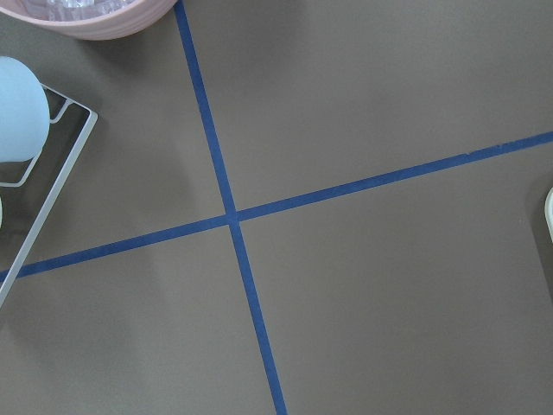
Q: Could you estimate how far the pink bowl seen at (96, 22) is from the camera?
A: In camera coordinates, the pink bowl seen at (96, 22) has a depth of 29.1 centimeters.
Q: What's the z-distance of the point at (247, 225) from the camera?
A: Along the camera's viewing axis, the point at (247, 225) is 38.5 centimeters out.
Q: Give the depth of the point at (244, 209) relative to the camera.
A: From the lens, the point at (244, 209) is about 38.5 centimeters away.
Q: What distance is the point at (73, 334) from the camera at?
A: The distance between the lens and the point at (73, 334) is 38.0 centimeters.
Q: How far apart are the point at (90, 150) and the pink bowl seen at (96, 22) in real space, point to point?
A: The estimated distance from the pink bowl seen at (96, 22) to the point at (90, 150) is 13.0 centimeters.
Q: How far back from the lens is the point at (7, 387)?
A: The distance between the lens and the point at (7, 387) is 37.8 centimeters.
